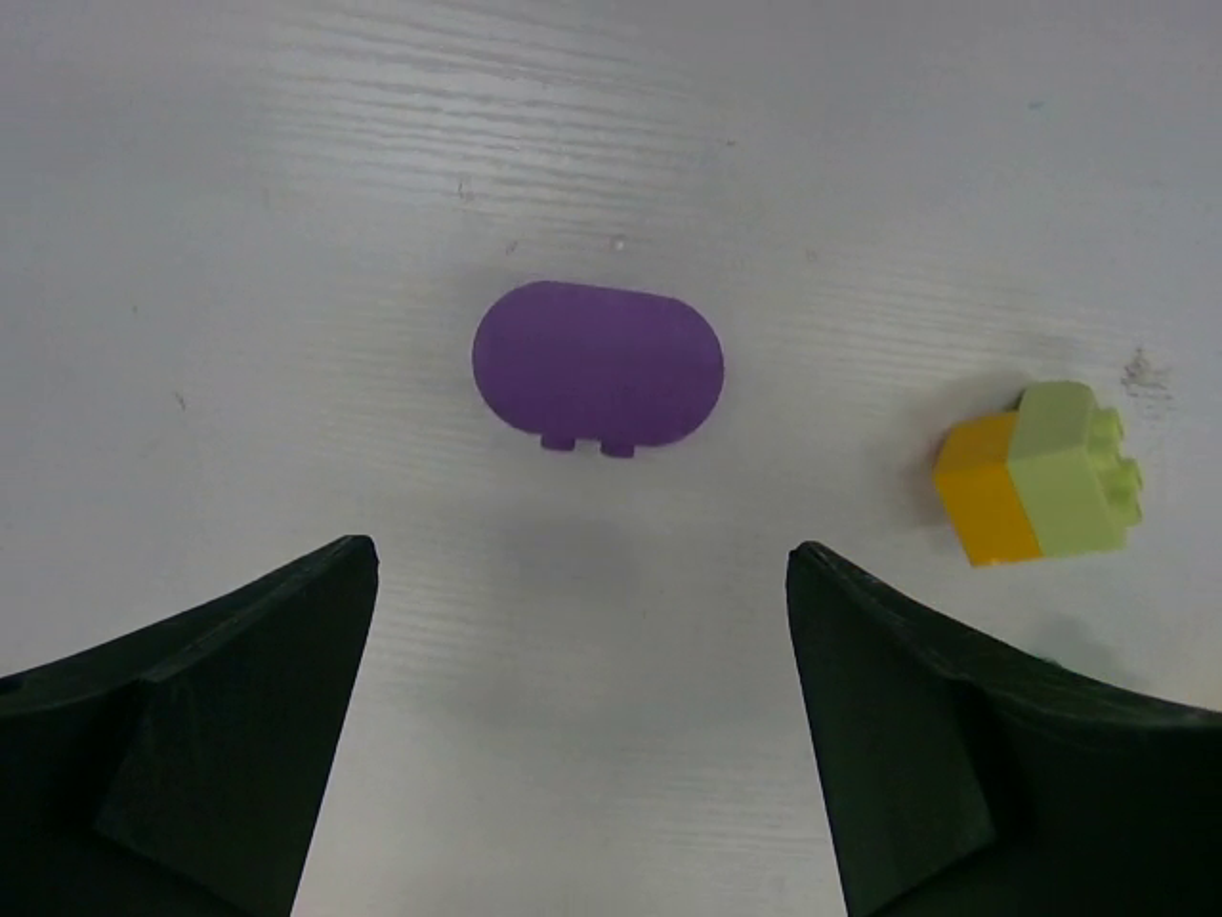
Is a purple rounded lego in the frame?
yes
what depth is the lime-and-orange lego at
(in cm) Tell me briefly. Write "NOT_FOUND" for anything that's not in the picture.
Looks like 18.6 cm.
